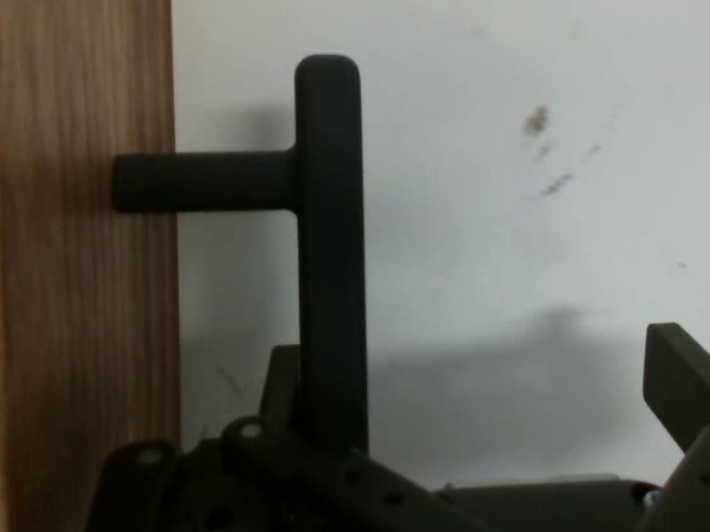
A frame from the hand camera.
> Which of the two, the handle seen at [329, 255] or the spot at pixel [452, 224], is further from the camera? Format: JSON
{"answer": "spot at pixel [452, 224]"}
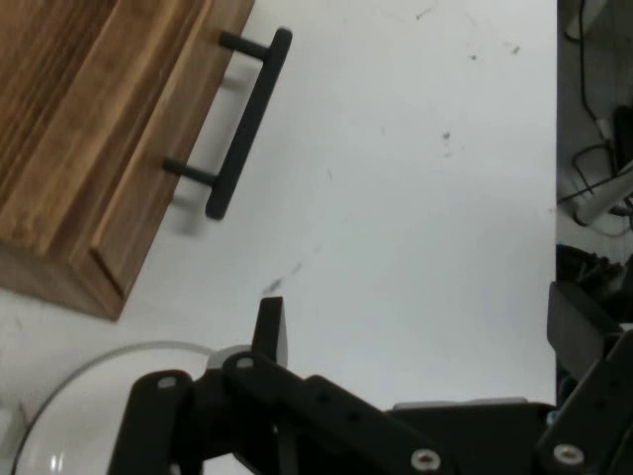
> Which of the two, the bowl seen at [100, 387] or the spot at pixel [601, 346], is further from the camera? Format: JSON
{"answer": "bowl seen at [100, 387]"}
